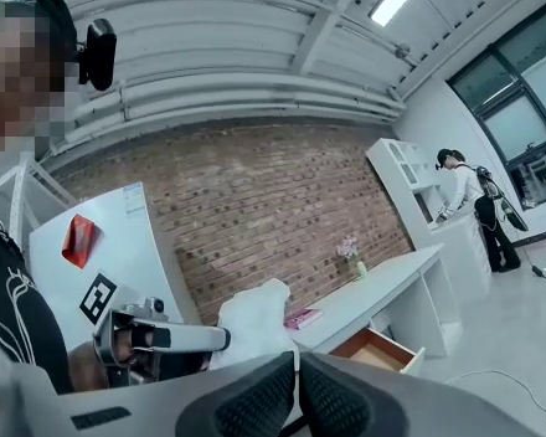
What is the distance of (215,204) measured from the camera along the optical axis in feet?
4.652

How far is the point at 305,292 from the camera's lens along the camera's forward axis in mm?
1303

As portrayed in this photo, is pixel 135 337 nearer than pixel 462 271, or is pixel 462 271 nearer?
pixel 135 337

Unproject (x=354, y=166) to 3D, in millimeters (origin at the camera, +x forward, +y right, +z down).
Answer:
(2066, 926, -626)

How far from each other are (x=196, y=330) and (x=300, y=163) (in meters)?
1.820

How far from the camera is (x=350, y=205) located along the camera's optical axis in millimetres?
1790

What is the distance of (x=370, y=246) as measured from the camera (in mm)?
1660

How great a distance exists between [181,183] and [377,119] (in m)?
3.169

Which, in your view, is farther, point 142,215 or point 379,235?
point 379,235

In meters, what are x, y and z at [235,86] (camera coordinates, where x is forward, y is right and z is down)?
(1.668, -0.376, -1.267)

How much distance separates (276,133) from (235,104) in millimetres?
487

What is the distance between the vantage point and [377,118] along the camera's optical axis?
109.77 inches

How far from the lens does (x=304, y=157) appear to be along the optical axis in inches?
74.16

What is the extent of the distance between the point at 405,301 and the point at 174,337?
1.468 m

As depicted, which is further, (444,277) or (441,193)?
(441,193)

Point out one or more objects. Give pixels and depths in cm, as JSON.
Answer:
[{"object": "wad", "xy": [257, 319], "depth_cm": 19.4}]

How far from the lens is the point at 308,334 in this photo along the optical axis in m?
0.710

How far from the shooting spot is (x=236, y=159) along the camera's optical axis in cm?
164.5
